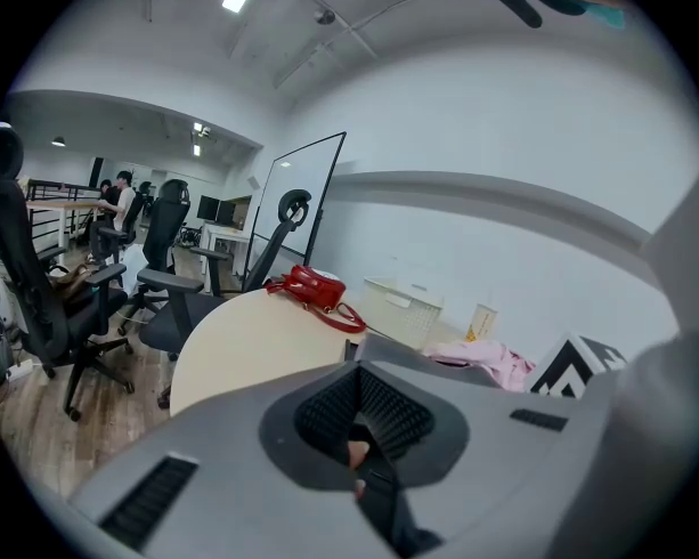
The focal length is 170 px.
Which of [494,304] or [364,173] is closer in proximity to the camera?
[494,304]

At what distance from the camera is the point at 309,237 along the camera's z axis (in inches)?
42.73

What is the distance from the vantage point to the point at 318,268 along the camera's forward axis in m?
1.53

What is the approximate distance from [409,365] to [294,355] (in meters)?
0.20

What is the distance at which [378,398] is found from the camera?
84 mm

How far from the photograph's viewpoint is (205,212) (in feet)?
9.27

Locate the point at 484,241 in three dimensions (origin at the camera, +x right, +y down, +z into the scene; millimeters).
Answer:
(673, -193, 715)

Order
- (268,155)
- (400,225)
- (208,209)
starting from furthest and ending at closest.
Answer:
(208,209) > (268,155) > (400,225)

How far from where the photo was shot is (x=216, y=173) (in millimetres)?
3237

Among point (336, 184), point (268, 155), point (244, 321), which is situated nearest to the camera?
point (244, 321)

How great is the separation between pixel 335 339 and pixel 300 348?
100mm

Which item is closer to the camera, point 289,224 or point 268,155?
point 289,224

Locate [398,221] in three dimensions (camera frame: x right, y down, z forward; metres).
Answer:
(0.311, -0.369, 1.038)

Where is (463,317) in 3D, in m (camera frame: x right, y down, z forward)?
(0.584, 0.197, 0.771)

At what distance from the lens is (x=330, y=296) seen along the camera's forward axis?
551 millimetres

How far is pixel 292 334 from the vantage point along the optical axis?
0.36 m

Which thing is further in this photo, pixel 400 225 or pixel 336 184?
pixel 336 184

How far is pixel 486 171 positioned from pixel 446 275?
1.822 feet

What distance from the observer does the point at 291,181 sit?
1.35 m

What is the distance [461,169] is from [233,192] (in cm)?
446.2

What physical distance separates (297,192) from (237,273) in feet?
8.55

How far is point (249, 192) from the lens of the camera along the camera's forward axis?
2.72 meters

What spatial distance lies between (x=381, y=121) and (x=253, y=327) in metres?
1.48
